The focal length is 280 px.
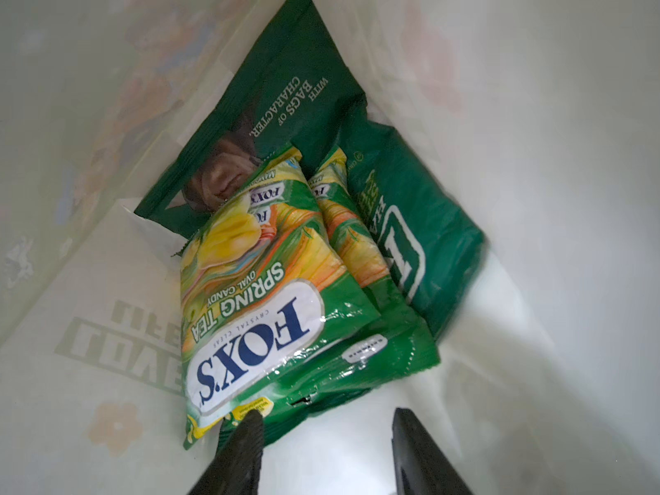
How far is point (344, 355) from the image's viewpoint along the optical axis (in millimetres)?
145

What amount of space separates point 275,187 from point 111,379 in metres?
0.138

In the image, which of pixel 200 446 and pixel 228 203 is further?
pixel 228 203

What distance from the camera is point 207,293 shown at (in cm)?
19.0

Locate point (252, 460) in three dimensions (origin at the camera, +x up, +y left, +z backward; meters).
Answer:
(-0.057, 0.022, -0.076)

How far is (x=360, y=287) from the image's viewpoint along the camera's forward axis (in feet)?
0.483

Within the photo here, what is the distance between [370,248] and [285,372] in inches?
3.26

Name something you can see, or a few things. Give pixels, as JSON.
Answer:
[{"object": "dark green crisp bag", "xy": [288, 85]}]

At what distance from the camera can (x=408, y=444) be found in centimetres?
7.3

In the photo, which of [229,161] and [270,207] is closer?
[270,207]

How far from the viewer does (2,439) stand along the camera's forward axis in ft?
0.331

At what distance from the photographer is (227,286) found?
0.184 metres

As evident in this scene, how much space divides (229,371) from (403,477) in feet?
0.373

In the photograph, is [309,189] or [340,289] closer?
[340,289]

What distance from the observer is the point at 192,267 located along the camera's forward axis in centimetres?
21.2

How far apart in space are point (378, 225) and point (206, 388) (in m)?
0.144

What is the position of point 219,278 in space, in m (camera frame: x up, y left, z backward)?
(-0.021, 0.076, -0.190)

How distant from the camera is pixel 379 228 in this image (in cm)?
19.0
